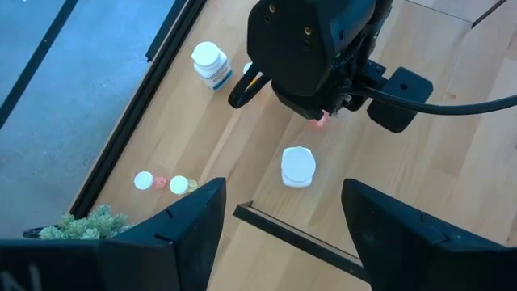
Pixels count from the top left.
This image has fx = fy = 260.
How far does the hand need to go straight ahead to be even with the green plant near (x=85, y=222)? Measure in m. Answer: Approx. 0.188 metres.
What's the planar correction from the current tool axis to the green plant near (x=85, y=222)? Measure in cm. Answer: The gripper should go 24.1 centimetres left and 15.2 centimetres down.
